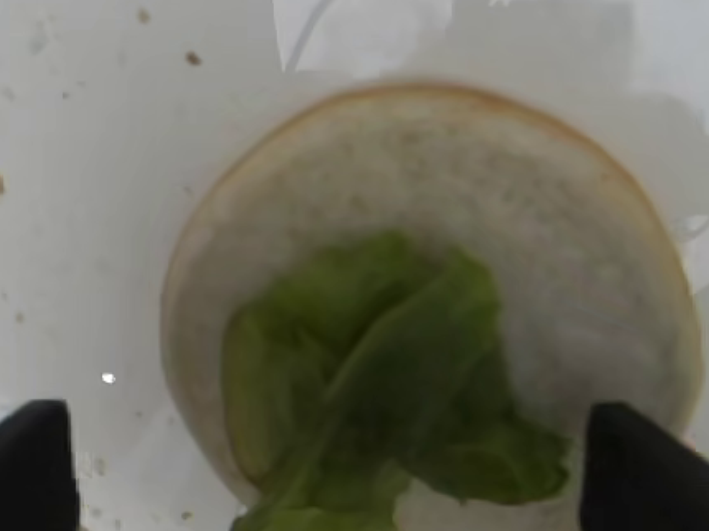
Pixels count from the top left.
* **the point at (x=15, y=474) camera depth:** 9.8 cm
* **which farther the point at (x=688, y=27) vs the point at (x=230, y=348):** The point at (x=230, y=348)
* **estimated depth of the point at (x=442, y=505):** 15.4 cm
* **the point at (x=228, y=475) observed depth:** 15.9 cm
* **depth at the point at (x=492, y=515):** 15.3 cm
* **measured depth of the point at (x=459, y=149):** 12.7 cm
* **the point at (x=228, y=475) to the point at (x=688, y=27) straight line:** 11.4 cm
